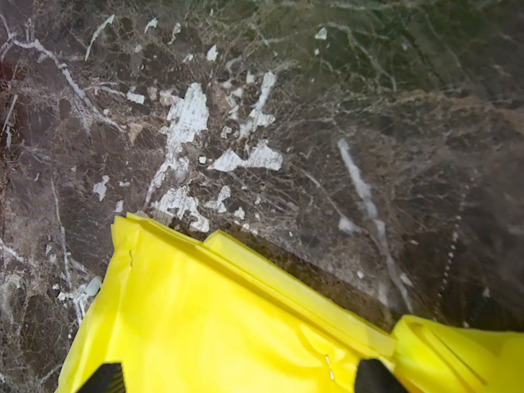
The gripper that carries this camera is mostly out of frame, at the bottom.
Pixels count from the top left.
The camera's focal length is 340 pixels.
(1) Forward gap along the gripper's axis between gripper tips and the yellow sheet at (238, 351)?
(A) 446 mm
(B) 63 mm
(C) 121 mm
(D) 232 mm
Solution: (B) 63 mm
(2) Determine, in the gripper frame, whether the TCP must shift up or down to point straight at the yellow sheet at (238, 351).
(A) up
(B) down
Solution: (B) down
